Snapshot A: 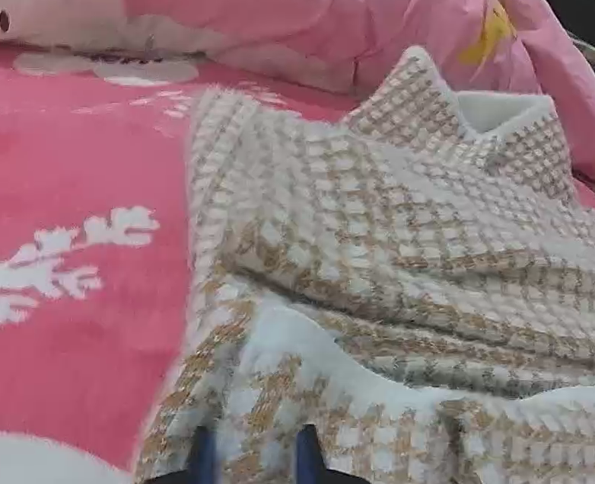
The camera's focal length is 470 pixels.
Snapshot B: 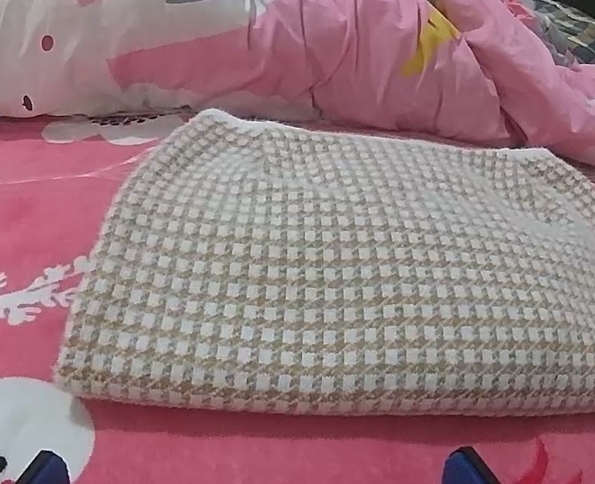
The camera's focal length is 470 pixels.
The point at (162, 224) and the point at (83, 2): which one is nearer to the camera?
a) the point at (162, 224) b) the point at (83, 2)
a
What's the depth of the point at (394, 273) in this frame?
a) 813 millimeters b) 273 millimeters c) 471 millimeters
b
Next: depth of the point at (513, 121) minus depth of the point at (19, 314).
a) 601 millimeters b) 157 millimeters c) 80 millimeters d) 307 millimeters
d
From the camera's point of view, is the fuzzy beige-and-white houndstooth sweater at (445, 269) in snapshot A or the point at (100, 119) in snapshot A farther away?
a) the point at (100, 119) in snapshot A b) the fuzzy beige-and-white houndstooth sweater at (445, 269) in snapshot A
a
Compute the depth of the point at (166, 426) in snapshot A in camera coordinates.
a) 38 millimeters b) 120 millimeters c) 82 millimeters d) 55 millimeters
b
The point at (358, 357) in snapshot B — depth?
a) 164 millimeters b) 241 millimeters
b
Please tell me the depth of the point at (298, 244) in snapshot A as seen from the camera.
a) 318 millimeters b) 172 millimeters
b
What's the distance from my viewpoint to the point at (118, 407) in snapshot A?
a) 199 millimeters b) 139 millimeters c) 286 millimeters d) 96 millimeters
b
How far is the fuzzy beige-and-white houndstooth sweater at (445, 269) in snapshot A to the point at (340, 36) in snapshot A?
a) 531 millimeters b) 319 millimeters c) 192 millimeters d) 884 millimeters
b
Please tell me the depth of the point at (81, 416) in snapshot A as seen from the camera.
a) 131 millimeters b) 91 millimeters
a
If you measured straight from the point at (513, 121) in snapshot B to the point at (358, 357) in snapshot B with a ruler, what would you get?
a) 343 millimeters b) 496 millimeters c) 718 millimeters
b
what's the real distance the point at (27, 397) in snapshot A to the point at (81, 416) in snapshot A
21 millimeters.
